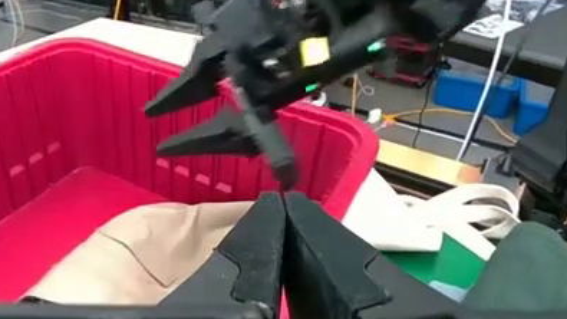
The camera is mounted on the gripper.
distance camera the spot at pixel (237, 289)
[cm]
6.3 centimeters.

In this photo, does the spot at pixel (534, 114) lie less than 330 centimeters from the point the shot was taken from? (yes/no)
Yes.

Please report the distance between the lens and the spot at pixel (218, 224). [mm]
562 millimeters.

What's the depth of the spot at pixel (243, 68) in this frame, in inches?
14.5 inches.

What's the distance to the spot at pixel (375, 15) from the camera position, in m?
0.368 meters.

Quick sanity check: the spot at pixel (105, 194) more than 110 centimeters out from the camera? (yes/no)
No.

